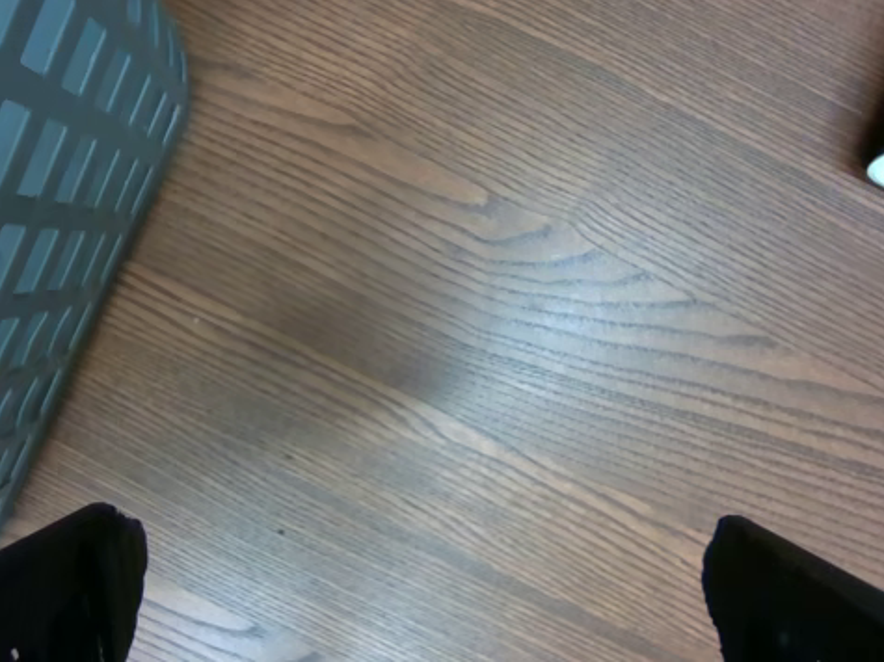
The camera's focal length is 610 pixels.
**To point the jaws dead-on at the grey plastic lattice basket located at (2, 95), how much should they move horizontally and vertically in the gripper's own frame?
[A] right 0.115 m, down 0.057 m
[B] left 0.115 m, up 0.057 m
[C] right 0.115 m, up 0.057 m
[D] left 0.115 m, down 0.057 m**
B

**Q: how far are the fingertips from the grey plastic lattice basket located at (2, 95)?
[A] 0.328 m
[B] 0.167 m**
B

